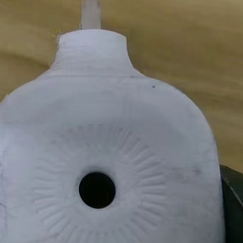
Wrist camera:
From the lens, the mosquito repellent heater located at column 97, row 188 is about 7.6 centimeters away.
Measured point to point, point column 128, row 215 and the mosquito repellent heater located at column 97, row 188 are 0.9 centimeters apart.
Point column 100, row 195 lies at a distance from point column 80, row 183 of about 0.6 centimeters.
As far as I can tell, point column 124, row 143 is 7.5 centimeters from the camera.
Between point column 191, row 65 and point column 80, row 183, the one closer to the camera is point column 80, row 183.
The vector from point column 97, row 164 to point column 30, row 147 has a length of 1.5 centimeters.
Point column 100, row 195 sits 7.6 centimeters from the camera.
